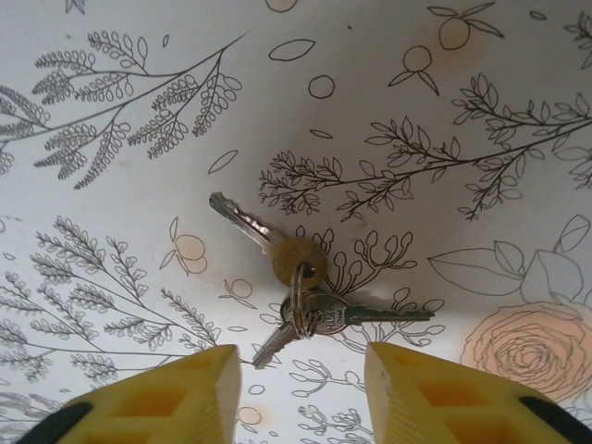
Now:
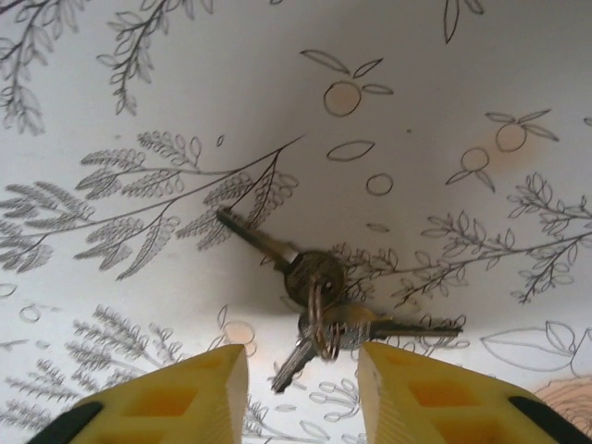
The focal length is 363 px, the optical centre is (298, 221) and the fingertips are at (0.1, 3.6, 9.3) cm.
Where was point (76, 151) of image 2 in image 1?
[30, 52]
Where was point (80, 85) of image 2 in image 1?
out of view
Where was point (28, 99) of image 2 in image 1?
out of view
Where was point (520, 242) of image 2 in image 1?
[466, 152]
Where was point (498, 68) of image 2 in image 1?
out of view
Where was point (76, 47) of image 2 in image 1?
out of view
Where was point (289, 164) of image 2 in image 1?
[232, 65]
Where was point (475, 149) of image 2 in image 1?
[418, 47]
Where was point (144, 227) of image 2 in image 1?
[97, 133]
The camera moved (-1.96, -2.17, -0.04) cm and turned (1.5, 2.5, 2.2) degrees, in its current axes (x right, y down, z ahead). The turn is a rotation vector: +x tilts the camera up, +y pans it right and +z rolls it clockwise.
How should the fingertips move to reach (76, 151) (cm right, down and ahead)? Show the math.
Same point in image 1: (30, 52)
Lens distortion: small
With the camera's turn undone = (30, 52) rotated by (-1.5, -2.5, -2.2) degrees = (2, 69)
Parallax in y = 69 - 151 = -82 px
Pixels from centre = 69 - 221 = -152 px
Depth = (focal length * move down - pixels from centre * move ahead) / parallax = (363 * (-2.17) - (-152) * (-0.04)) / (-82) = (-787.71 - 6.08) / (-82) = -793.79 / (-82) = 9.7 cm
Right of the camera = (x - centre x) * depth / focal length = (76 - 298) * 9.7 / 363 = -5.9 cm
Down from the camera = (y - centre y) * depth / focal length = (151 - 221) * 9.7 / 363 = -1.9 cm
Offset = (right, down, depth) - fingertips = (-5.9, -1.9, 9.7) - (0.1, 3.6, 9.3) = (-6.0, -5.5, 0.4) cm
Between the fingers? no
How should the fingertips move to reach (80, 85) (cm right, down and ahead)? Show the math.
Same point in image 1: out of view, so can't triangulate
Estimated depth: about 8.9 cm
Right of the camera = (x - centre x) * depth / focal length = (80 - 298) * 8.9 / 363 = -5.3 cm
Down from the camera = (y - centre y) * depth / focal length = (85 - 221) * 8.9 / 363 = -3.3 cm
Offset = (right, down, depth) - fingertips = (-5.3, -3.3, 8.9) - (0.1, 3.6, 9.3) = (-5.4, -6.9, -0.4) cm
Between the fingers? no
